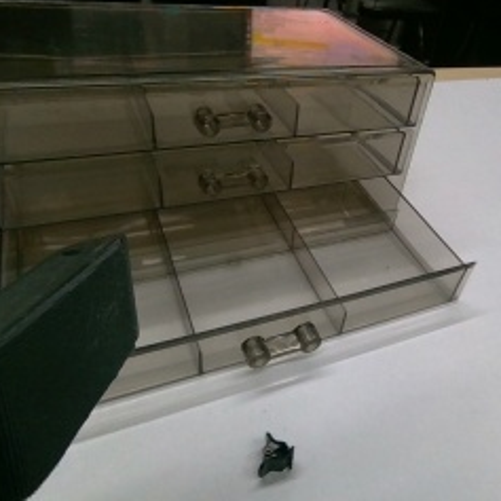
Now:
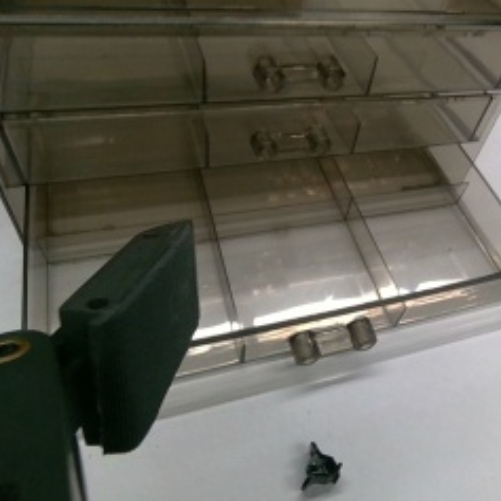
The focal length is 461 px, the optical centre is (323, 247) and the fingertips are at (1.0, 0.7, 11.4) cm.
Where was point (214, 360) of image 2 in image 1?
[174, 373]
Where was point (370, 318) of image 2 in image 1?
[315, 324]
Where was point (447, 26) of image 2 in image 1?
[354, 76]
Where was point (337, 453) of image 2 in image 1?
[290, 439]
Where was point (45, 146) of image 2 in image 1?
[16, 194]
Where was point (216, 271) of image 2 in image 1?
[175, 301]
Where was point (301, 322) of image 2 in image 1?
[247, 326]
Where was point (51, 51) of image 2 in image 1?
[23, 113]
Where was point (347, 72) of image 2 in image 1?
[274, 117]
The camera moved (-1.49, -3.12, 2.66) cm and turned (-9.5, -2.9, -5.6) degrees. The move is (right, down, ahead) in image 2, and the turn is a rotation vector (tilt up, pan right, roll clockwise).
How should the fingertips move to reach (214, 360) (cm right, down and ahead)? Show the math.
Same point in image 1: (174, 373)
Lens distortion: small
Corrected for the turn = (174, 373) rotated by (9.5, 2.9, 5.6) degrees = (196, 279)
Disparity in y = 279 - 360 = -81 px
Pixels from centre = 279 - 247 = 32 px
Depth = (focal length * move down - pixels from centre * move ahead) / disparity = (461 * (-3.12) - 32 * 2.66) / (-81) = (-1438.32 - 85.12) / (-81) = -1523.44 / (-81) = 18.8 cm
Right of the camera = (x - centre x) * depth / focal length = (214 - 323) * 18.8 / 461 = -4.4 cm
Down from the camera = (y - centre y) * depth / focal length = (360 - 247) * 18.8 / 461 = 4.6 cm
Offset = (right, down, depth) - fingertips = (-4.4, 4.6, 18.8) - (1.0, 0.7, 11.4) = (-5.4, 3.9, 7.4) cm
Between the fingers? no
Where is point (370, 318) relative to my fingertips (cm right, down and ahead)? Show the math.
Same point in image 1: (315, 324)
Lens distortion: small
Corrected for the turn = (315, 324) rotated by (9.5, 2.9, 5.6) degrees = (335, 247)
Disparity in y = 247 - 318 = -71 px
Pixels from centre = 247 - 247 = 0 px
Depth = (focal length * move down - pixels from centre * move ahead) / disparity = (461 * (-3.12) - 0 * 2.66) / (-71) = (-1438.32 - 0) / (-71) = -1438.32 / (-71) = 20.3 cm
Right of the camera = (x - centre x) * depth / focal length = (370 - 323) * 20.3 / 461 = 2.1 cm
Down from the camera = (y - centre y) * depth / focal length = (318 - 247) * 20.3 / 461 = 3.1 cm
Offset = (right, down, depth) - fingertips = (2.1, 3.1, 20.3) - (1.0, 0.7, 11.4) = (1.1, 2.4, 8.9) cm
Between the fingers? no
